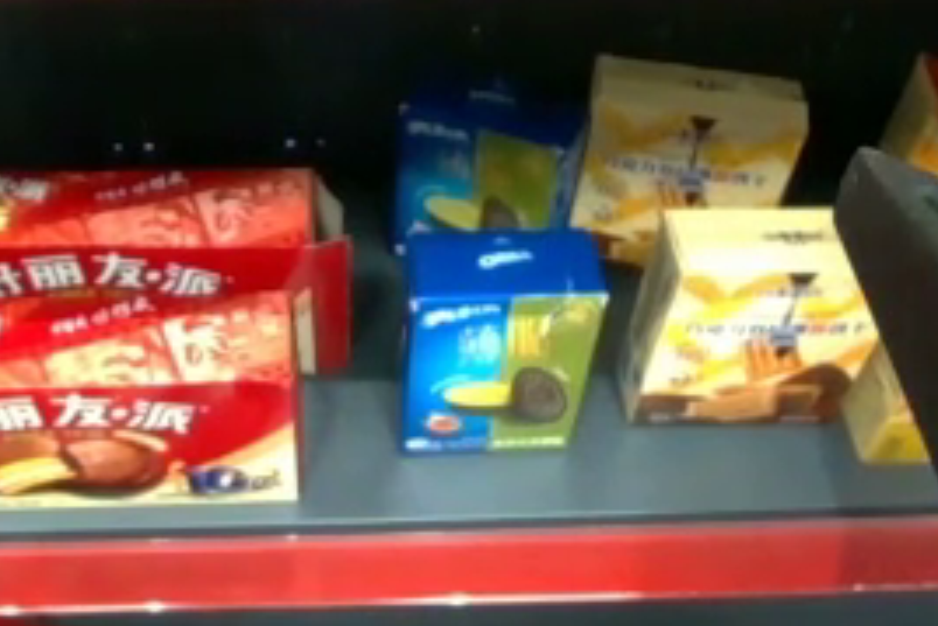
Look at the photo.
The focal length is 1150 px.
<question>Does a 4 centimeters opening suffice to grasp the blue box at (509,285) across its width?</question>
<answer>No</answer>
